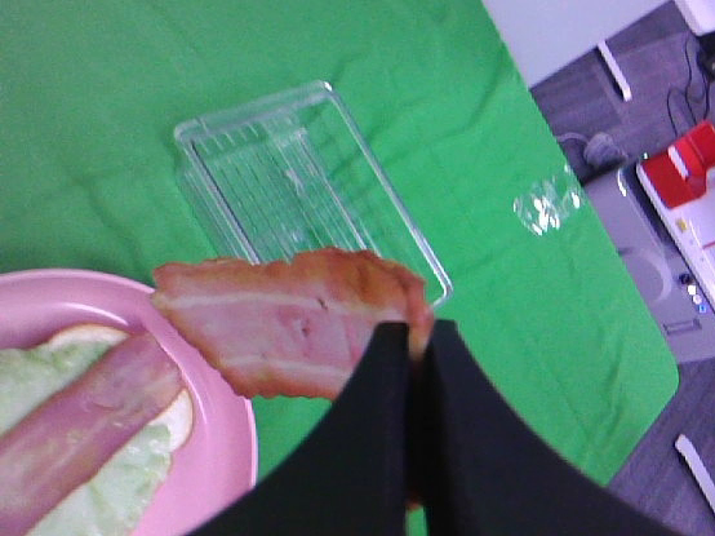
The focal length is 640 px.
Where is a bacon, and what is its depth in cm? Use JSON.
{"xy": [61, 443], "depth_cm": 31.0}
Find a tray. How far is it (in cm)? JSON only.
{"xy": [281, 178], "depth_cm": 48.4}
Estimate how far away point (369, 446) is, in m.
0.077
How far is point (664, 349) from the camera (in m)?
0.705
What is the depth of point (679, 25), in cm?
300.6
